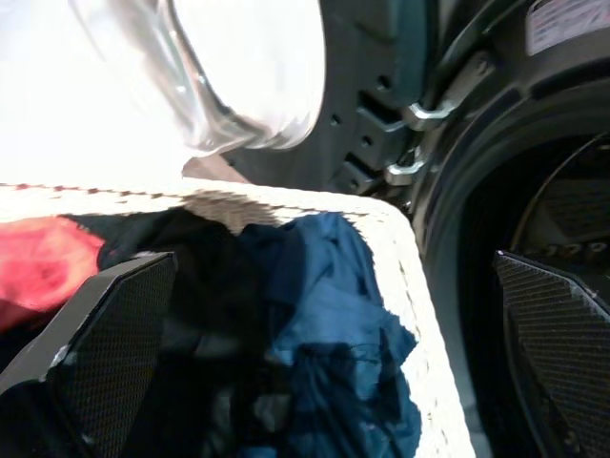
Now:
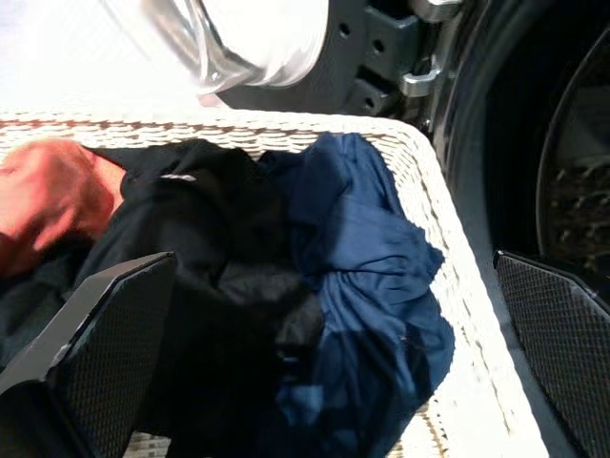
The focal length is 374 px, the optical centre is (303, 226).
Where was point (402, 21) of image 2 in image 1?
[391, 125]
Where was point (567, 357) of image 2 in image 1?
on the gripper
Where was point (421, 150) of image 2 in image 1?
[401, 232]
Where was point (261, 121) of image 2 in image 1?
[250, 196]
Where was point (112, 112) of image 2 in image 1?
[104, 178]
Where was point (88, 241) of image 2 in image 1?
hidden
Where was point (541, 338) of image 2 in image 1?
on the gripper
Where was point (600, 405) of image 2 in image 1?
on the gripper
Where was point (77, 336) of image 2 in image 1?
on the gripper
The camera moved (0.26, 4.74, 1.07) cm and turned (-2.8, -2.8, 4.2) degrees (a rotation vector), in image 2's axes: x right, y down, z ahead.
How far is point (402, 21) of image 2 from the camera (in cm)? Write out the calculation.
In image 1: (391, 125)
Lens distortion: small
Without the rotation = (391, 125) rotated by (2.8, 2.8, -4.2) degrees = (403, 97)
Disparity in y = 97 - 21 = 76 px
Pixels from centre = 97 - 226 = -129 px
Depth = (focal length * move down - pixels from centre * move ahead) / disparity = (374 * 4.74 - (-129) * 1.07) / 76 = (1772.76 - (-138.03)) / 76 = 1910.79 / 76 = 25.1 cm
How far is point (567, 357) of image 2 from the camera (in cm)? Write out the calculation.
In image 1: it moves with the camera, so can't triangulate
Depth ~ 7.7 cm
